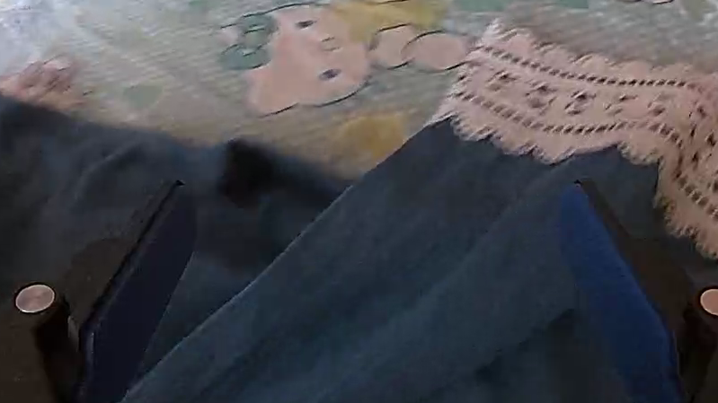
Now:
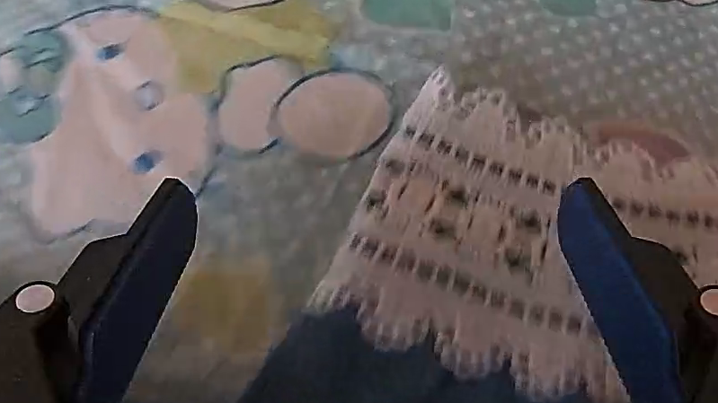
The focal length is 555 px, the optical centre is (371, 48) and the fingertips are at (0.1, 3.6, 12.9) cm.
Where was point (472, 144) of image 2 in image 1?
[512, 52]
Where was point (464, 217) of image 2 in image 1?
[508, 85]
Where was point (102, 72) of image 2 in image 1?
[300, 34]
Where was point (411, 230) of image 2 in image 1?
[480, 87]
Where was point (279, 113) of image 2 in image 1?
[407, 50]
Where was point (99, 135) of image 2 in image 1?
[298, 64]
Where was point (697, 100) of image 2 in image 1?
[652, 50]
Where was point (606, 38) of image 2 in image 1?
[593, 18]
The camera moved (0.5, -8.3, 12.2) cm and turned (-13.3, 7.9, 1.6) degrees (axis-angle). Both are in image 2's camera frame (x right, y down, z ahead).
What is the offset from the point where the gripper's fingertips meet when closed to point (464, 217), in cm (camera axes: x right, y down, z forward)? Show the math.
In image 1: (508, 85)
Lens distortion: small
With the camera's turn undone = (508, 85) rotated by (13.3, -7.9, -1.6) degrees = (429, -47)
Shift in y = -47 − 217 = -264 px
Pixels from centre = -47 − 48 = -95 px
Depth = (focal length × move down − pixels from centre × move ahead) / shift = (555 × (-8.3) − (-95) × 12.2) / (-264) = (-4606.5 − (-1159)) / (-264) = -3447.5 / (-264) = 13.1 cm
Right of the camera ≈ 2.3 cm
Down from the camera ≈ 4.2 cm
From the fingertips = (right, down, depth) − fingertips = (2.3, 4.2, 13.1) − (0.1, 3.6, 12.9) = (2.2, 0.6, 0.2) cm
Between the fingers? maybe
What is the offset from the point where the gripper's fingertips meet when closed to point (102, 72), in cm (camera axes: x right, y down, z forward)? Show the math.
In image 1: (300, 34)
Lens distortion: large, but it mostly cancels out here
With the camera's turn undone = (300, 34) rotated by (13.3, -7.9, -1.6) degrees = (214, -97)
Shift in y = -97 − 72 = -169 px
Pixels from centre = -97 − 48 = -145 px
Depth = (focal length × move down − pixels from centre × move ahead) / shift = (555 × (-8.3) − (-145) × 12.2) / (-169) = (-4606.5 − (-1769)) / (-169) = -2837.5 / (-169) = 16.8 cm
Right of the camera ≈ -8.9 cm
Down from the camera ≈ 0.8 cm
From the fingertips = (right, down, depth) − fingertips = (-8.9, 0.8, 16.8) − (0.1, 3.6, 12.9) = (-9.0, -2.8, 3.9) cm
Between the fingers? no
